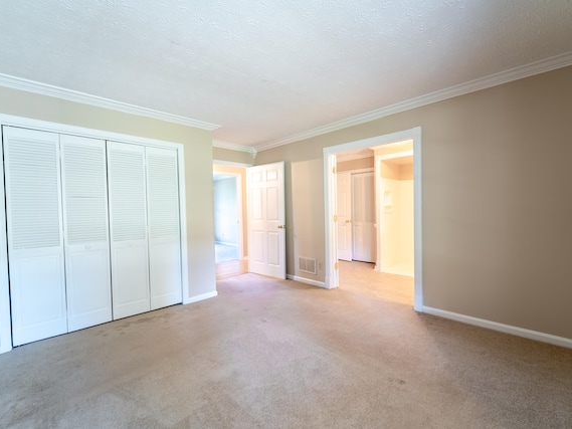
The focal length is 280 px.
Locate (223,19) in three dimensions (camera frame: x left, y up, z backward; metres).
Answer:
(0.40, 1.28, -1.86)

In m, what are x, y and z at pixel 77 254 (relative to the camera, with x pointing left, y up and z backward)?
(2.22, -0.43, -3.11)

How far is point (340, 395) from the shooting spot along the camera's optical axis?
1.90 meters

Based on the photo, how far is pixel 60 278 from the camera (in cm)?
301

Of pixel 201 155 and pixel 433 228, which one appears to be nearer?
pixel 433 228

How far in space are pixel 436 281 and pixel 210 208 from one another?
3.14m

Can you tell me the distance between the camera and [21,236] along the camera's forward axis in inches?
111

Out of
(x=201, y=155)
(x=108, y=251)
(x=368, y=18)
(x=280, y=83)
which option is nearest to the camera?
(x=368, y=18)

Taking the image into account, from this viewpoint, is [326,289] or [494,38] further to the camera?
[326,289]

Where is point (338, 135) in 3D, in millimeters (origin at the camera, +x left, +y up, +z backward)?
(-792, 1186, -4151)

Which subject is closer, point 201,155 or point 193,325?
point 193,325

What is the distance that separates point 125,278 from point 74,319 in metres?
0.59

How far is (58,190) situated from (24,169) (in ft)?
1.03

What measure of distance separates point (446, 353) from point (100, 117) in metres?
4.24

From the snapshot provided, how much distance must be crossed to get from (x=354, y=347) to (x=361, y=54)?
8.33 ft

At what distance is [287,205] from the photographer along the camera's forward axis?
16.4ft

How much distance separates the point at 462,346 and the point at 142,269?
11.8 ft

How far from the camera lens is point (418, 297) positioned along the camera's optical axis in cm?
330

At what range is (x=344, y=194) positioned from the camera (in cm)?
692

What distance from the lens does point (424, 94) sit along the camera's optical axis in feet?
10.1

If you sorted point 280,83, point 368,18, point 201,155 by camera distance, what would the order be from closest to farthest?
point 368,18 < point 280,83 < point 201,155

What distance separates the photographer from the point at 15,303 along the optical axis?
9.13ft

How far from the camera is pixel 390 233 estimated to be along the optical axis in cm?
586
